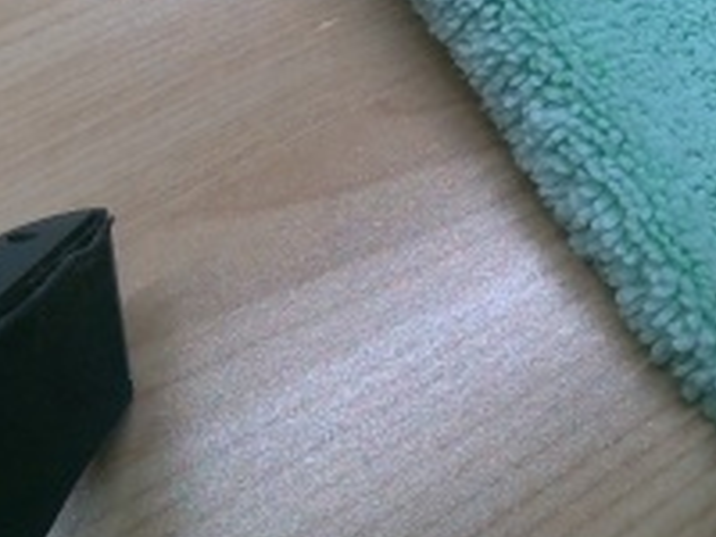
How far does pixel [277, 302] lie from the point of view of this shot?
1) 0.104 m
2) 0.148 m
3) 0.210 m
1)
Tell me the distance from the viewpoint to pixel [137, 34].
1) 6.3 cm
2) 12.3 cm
2)
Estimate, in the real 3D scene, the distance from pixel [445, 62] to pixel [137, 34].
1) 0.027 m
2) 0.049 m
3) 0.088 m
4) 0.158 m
2)
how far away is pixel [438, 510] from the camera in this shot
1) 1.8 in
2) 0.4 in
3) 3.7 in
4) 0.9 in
3)
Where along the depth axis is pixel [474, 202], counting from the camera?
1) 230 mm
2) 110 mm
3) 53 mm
2)
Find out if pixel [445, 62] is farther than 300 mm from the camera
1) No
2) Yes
1)
